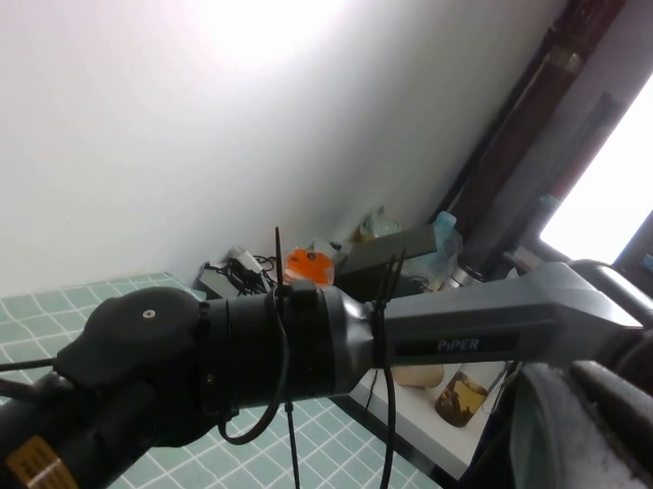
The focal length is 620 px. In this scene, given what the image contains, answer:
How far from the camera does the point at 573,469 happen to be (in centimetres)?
7.8

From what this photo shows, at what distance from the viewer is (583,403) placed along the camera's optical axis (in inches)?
3.76

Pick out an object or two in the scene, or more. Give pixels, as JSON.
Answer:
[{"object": "jar", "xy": [464, 391]}]

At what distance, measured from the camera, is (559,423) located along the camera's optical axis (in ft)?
0.30

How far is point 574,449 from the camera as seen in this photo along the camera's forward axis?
0.272 ft

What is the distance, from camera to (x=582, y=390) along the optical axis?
0.10 meters

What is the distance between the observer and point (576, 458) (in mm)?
81

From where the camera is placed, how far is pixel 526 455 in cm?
10.7

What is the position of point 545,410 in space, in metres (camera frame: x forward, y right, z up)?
(0.095, 0.033, -0.024)

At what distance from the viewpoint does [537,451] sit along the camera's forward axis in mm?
101

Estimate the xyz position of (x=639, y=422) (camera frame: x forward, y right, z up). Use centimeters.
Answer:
(9.1, 4.5, -2.5)
